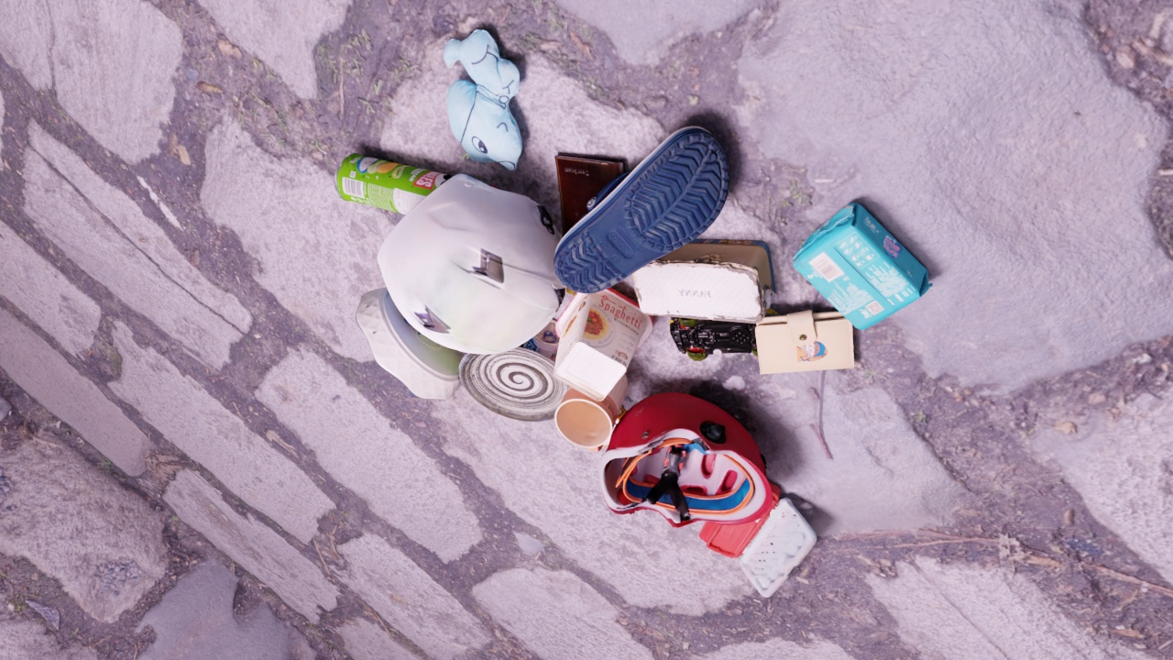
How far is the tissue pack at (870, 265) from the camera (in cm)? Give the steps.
Edge pixels: (819, 227), (901, 309)
Physical size: about 12.8 cm
Apparent size = sqrt((901 - 819)^2 + (309 - 227)^2) = 116 px
Focal length: about 840 px
Depth = focal length * physical size / apparent size = 840 * 12.8 / 116 = 92.7 cm
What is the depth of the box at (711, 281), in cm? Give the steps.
Edge pixels: (631, 277), (774, 285)
Physical size: about 17.7 cm
Apparent size = sqrt((774 - 631)^2 + (285 - 277)^2) = 143 px
Depth = focal length * physical size / apparent size = 840 * 17.7 / 143 = 104.0 cm
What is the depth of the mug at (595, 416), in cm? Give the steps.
Edge pixels: (562, 435), (626, 376)
Physical size: about 12.3 cm
Apparent size = sqrt((626 - 562)^2 + (435 - 376)^2) = 87 px
Depth = focal length * physical size / apparent size = 840 * 12.3 / 87 = 118.8 cm
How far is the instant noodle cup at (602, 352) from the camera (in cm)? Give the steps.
Edge pixels: (622, 294), (568, 386)
Physical size: about 14.3 cm
Apparent size = sqrt((622 - 568)^2 + (386 - 294)^2) = 107 px
Depth = focal length * physical size / apparent size = 840 * 14.3 / 107 = 112.3 cm
